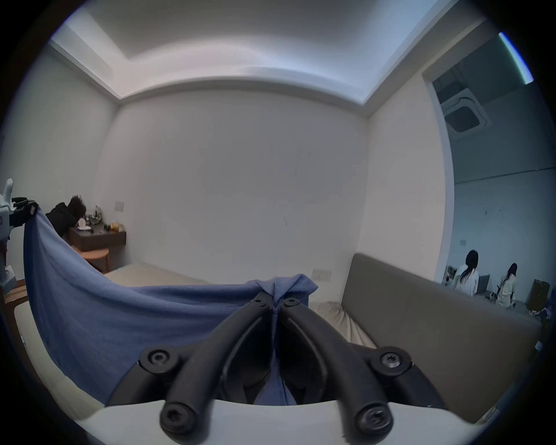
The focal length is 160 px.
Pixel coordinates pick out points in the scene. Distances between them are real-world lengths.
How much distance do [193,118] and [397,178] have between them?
1.846 m

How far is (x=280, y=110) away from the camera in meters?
1.310

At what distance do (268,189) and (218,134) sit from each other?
0.698m

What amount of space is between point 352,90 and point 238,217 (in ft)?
5.587

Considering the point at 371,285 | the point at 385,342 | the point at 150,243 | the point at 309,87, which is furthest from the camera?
the point at 150,243

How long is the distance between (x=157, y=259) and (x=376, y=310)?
186.3 centimetres

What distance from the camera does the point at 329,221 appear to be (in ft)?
4.471

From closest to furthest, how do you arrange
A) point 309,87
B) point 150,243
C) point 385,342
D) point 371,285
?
point 385,342 < point 371,285 < point 309,87 < point 150,243

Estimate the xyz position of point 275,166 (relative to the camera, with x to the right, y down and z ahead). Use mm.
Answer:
(-25, -472, 1326)

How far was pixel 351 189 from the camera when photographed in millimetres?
1366

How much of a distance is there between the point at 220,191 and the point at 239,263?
0.619 m

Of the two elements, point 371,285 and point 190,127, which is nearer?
point 371,285

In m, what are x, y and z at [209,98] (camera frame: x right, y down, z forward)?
(-0.692, -1.252, 1.261)

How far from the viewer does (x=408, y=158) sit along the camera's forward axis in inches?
32.58

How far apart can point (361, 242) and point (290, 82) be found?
1.606m

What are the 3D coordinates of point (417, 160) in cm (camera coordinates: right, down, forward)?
(88.1, -39.6, 74.8)

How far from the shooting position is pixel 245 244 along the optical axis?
133.0 cm

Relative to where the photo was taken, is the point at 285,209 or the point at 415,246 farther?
the point at 285,209

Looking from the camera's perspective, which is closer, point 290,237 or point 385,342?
point 385,342

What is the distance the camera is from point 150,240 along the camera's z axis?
1279mm

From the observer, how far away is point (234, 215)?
1.319 m

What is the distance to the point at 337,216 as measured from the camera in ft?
4.480

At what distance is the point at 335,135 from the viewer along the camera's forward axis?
4.418ft
